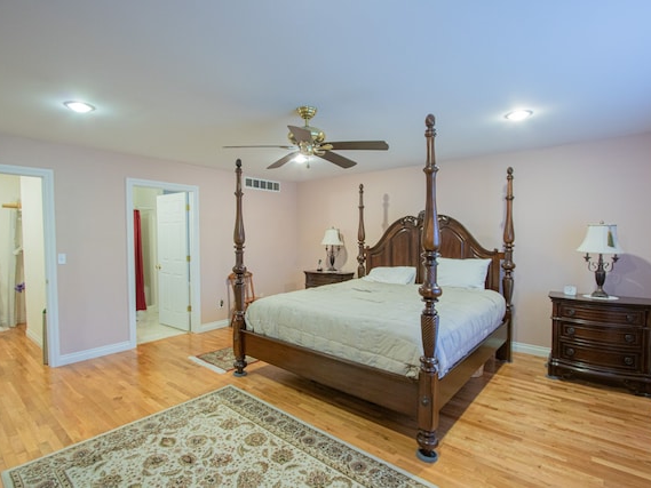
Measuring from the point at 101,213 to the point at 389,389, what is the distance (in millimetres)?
3701

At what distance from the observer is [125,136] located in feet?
11.1

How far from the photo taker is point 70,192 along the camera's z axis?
3.71m

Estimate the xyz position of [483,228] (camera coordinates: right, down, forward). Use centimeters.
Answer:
(199, -20, 445)

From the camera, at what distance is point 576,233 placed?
385cm

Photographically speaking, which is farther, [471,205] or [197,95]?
[471,205]

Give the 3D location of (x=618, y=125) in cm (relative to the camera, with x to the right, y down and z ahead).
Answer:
(263, -107, 320)

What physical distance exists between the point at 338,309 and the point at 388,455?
1137 millimetres

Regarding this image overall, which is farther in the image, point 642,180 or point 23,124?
point 642,180

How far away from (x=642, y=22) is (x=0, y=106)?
13.3 ft

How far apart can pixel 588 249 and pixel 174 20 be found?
3776 millimetres

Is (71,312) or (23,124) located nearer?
(23,124)

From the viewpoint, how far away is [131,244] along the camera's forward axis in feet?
13.8

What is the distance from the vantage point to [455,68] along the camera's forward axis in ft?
6.80

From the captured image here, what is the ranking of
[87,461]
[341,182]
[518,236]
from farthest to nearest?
[341,182]
[518,236]
[87,461]

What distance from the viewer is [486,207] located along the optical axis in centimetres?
439

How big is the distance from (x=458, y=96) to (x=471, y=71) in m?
0.38

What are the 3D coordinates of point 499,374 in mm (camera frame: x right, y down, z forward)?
(1788, 1347, 3625)

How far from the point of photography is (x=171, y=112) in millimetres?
2729

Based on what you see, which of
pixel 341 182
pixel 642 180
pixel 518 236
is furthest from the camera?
pixel 341 182

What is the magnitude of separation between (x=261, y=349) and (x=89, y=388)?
161 centimetres

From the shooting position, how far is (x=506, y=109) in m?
2.75

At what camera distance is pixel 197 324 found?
4953 mm
